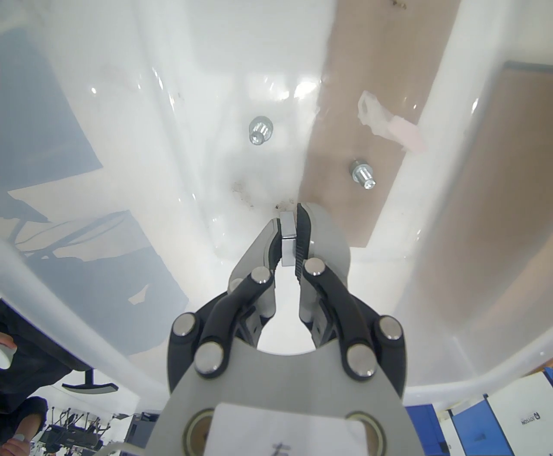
greater camera distance (the surface at (288, 274), the pale plastic clip at (389, 123)) = the surface at (288, 274)
farther object (the surface at (504, 251) | the surface at (284, 347)) = the surface at (284, 347)
the surface at (493, 38) camera distance = 9 centimeters
straight-line distance the pale plastic clip at (389, 123) to the surface at (218, 149) = 10 centimeters
the surface at (215, 86) distance to camera = 10 centimeters
depth to the surface at (218, 149) = 12 centimeters
the surface at (329, 77) depth (from camera) = 10 centimeters
